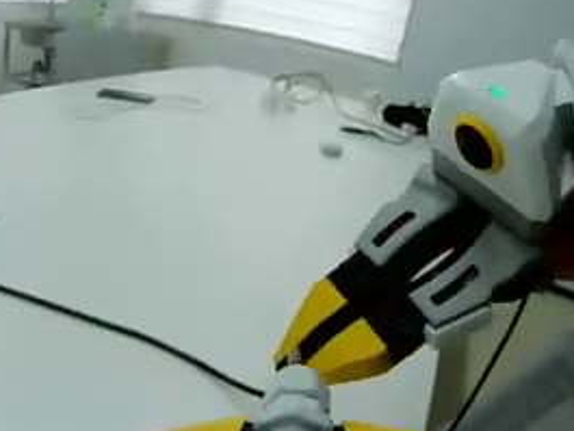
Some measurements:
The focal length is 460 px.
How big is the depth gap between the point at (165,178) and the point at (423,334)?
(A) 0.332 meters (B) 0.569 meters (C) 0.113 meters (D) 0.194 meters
B
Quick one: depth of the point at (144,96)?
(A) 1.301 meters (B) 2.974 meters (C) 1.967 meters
A
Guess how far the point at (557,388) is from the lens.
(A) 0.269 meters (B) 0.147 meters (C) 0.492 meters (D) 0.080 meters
A
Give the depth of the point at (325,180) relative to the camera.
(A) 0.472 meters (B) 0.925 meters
B
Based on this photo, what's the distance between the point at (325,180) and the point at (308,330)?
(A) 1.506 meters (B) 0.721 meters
B
